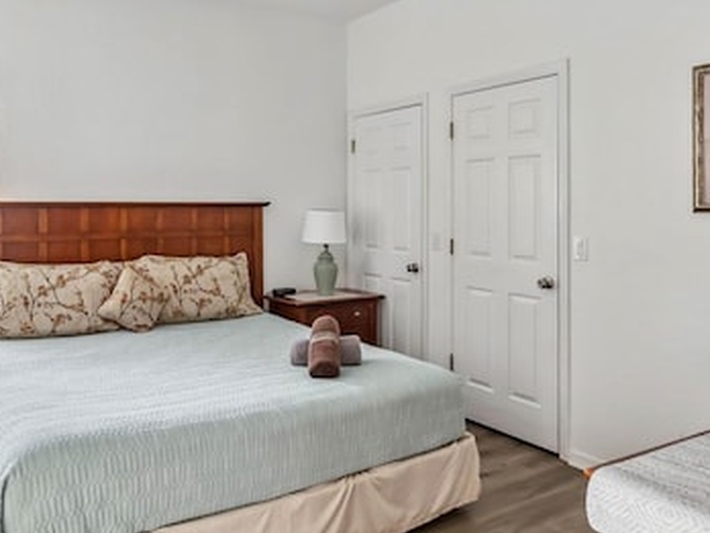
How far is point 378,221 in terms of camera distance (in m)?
4.70

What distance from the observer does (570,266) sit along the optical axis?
3.46 m

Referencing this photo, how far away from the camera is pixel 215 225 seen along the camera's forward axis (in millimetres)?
4249

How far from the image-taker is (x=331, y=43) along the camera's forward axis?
15.8 feet

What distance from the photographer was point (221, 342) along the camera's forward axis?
10.5ft

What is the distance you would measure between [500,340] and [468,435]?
1.13 meters

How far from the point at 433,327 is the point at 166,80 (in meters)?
2.36

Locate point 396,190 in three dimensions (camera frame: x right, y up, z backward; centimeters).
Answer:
(28, 53, -453)

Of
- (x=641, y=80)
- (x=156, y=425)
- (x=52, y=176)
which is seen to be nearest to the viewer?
(x=156, y=425)

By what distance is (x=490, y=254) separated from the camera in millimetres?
3896

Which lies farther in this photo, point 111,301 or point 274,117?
point 274,117

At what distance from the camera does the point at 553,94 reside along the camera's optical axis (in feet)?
11.4

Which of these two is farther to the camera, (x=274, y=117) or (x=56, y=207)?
(x=274, y=117)

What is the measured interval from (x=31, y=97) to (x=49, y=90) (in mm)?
113

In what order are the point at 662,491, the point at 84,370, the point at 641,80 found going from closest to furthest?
the point at 662,491 → the point at 84,370 → the point at 641,80

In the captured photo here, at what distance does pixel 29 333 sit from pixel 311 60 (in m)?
2.78

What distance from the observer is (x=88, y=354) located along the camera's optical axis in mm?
2890

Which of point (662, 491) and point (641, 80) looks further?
point (641, 80)

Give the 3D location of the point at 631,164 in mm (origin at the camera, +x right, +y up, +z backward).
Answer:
(1284, 483, -3169)

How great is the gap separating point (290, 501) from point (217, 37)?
125 inches

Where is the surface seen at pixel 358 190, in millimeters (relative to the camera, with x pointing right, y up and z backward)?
(9, 570, -4876)

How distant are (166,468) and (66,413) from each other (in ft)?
1.26

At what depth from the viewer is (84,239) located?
12.3 feet
